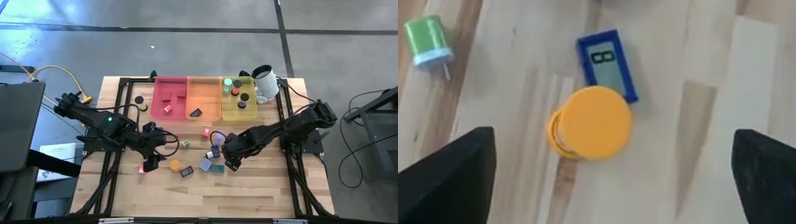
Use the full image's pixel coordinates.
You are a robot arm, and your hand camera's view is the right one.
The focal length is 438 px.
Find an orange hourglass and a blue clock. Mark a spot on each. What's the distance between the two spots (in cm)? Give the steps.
Orange hourglass: at (591, 122), depth ≈ 26.3 cm
Blue clock: at (606, 65), depth ≈ 35.9 cm
Difference in the image plane ≈ 4.0 cm
Depth difference = 35.9 - 26.3 = 9.6 cm
Total distance = √(difference in the image plane² + depth difference²) = √(4.0² + 9.6²) = 10.4 cm
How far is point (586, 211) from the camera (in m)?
0.35
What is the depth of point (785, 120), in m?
0.39
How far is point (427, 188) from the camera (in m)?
0.07
